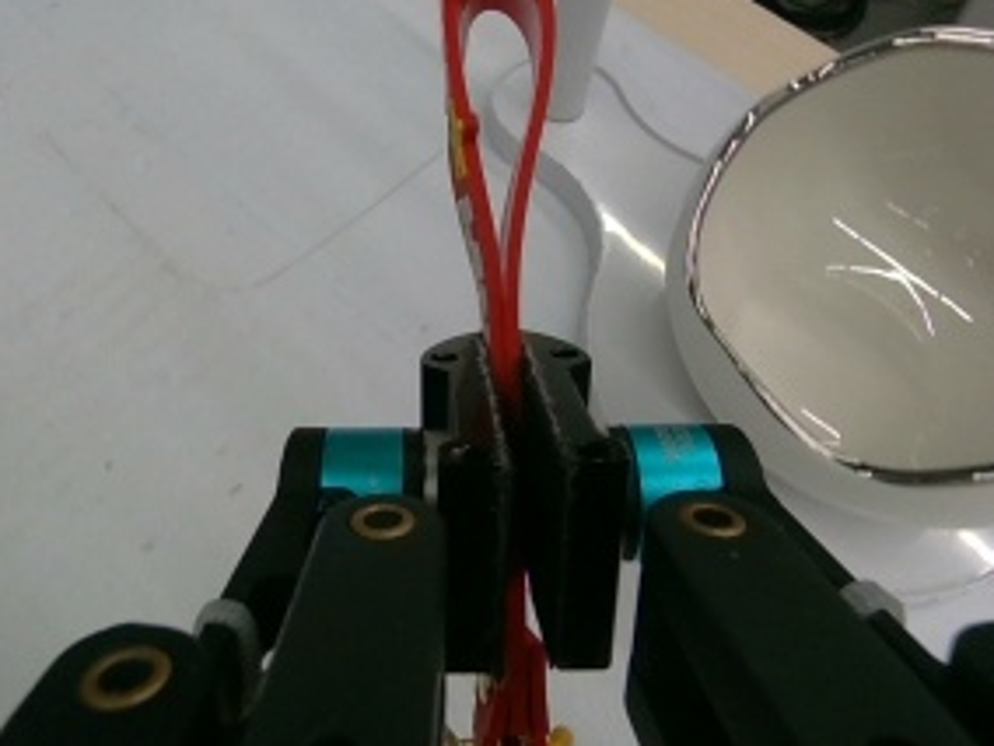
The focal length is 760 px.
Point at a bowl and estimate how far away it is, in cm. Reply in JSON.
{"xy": [918, 243], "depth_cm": 24.7}
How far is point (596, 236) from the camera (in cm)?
28.9
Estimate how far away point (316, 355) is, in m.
0.273
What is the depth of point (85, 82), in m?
0.331
